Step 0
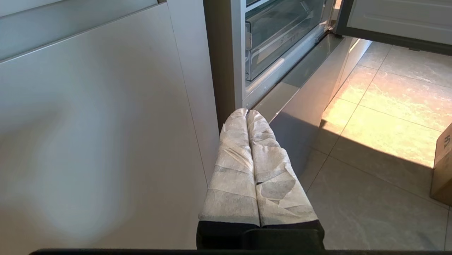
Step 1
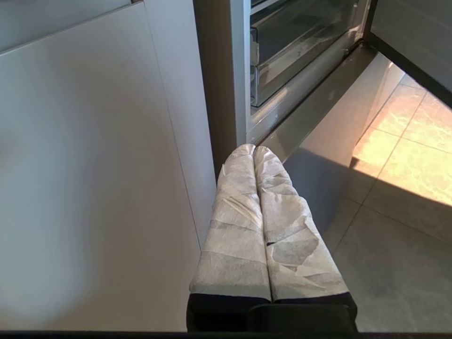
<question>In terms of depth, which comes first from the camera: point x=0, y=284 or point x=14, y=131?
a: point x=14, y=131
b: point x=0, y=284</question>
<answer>a</answer>
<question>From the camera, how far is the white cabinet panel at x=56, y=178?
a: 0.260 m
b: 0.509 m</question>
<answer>a</answer>
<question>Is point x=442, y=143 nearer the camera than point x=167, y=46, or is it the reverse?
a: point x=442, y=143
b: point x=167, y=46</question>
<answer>b</answer>
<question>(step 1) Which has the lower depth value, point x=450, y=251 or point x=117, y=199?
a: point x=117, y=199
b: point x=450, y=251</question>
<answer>a</answer>
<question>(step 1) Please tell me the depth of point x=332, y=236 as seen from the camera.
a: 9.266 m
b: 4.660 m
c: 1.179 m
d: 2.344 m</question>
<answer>c</answer>
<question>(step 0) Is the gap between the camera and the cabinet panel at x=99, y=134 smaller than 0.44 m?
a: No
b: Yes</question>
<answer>b</answer>
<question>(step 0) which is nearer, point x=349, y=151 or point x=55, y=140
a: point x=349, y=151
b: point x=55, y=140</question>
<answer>b</answer>
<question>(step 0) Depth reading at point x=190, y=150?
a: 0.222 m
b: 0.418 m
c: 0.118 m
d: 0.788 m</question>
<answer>b</answer>
